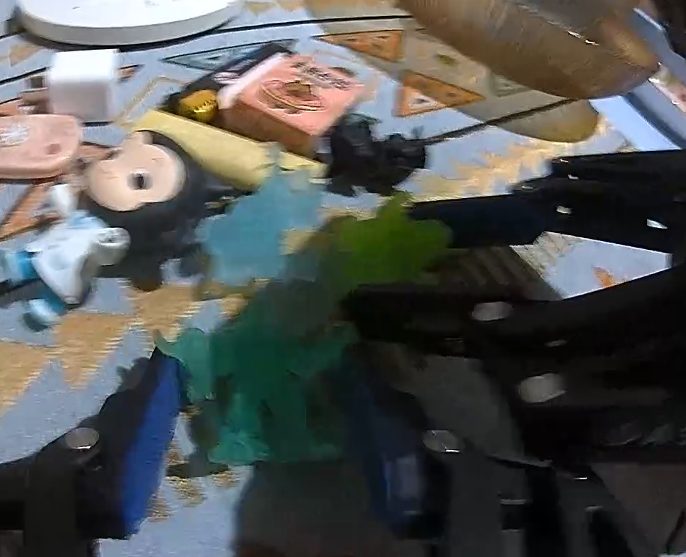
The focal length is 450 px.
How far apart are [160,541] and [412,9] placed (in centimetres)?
31.9

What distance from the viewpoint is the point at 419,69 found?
268 millimetres

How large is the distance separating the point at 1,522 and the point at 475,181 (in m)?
0.224

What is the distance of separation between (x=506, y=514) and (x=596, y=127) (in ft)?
1.100

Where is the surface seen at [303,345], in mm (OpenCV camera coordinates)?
(-11, 19, 126)

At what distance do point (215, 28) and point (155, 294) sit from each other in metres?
0.188

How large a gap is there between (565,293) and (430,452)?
5.58 inches

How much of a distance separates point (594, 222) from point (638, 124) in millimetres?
333

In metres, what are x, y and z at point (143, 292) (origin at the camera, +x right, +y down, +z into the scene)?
(-0.063, 0.005, 0.134)

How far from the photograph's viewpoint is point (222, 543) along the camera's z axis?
102mm

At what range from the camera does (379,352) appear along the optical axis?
147 mm

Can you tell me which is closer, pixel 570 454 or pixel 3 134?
pixel 570 454

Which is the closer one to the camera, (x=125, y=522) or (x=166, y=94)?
(x=125, y=522)

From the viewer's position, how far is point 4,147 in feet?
0.439

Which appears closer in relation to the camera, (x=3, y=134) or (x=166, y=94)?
(x=3, y=134)

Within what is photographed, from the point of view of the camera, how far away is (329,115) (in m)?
0.180

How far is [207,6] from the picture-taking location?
220mm

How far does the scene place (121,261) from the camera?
0.450 feet

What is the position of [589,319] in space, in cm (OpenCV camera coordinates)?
(5.5, 1.0, 8.9)

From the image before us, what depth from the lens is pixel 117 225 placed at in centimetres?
11.5

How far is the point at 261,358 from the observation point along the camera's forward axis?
12.1 cm

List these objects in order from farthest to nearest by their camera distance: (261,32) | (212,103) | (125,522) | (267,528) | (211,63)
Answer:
(261,32), (211,63), (212,103), (267,528), (125,522)

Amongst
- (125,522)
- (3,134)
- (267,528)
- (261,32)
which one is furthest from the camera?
(261,32)
